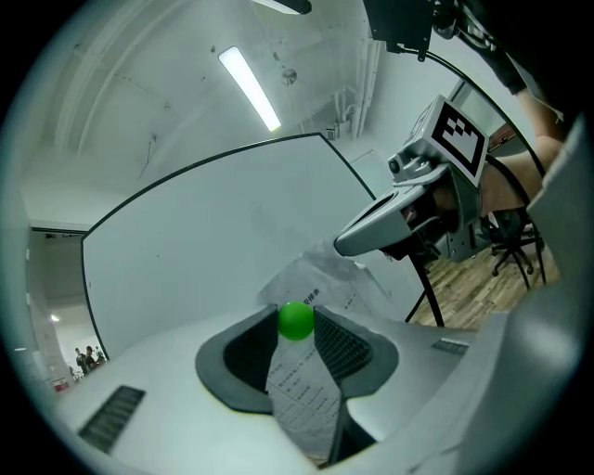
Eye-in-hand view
Report the depth value at pixel 385,196. Use cm. 15.7 cm.
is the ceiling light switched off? no, it's lit
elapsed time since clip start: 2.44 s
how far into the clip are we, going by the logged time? 2.44 s
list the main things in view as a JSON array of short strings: ["gripper fingers", "green ball-like dot", "printed paper", "whiteboard", "second handheld gripper with a square marker", "person's arm", "ceiling light", "office chair", "wood-look floor"]
Estimate the true distance between the round green magnet near 295,319 and pixel 321,142. Use cm. 70.4 cm.
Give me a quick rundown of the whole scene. A fisheye wrist view looks out over a pale surface, with a pair of dark gripper fingers around a crumpled printed sheet and a round green spot between the tips. Another gripper with a black-and-white square marker comes in from the right, with a person's arm behind it. A large whiteboard stands in the background under a white ceiling with a long light.
